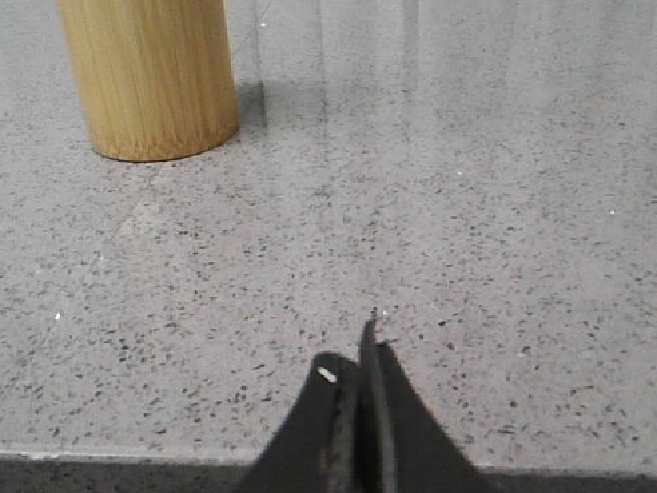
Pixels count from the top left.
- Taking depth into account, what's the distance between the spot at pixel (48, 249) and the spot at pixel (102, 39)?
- Estimated: 101 mm.
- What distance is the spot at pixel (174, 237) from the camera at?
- About 278 mm.
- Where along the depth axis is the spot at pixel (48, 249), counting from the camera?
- The camera is 276 mm from the spot at pixel (48, 249).
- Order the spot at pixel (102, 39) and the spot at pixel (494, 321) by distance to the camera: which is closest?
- Going with the spot at pixel (494, 321).
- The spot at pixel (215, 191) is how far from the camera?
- That's 309 mm.
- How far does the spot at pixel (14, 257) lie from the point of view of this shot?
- The depth is 272 mm.
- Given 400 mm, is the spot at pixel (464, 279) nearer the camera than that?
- Yes
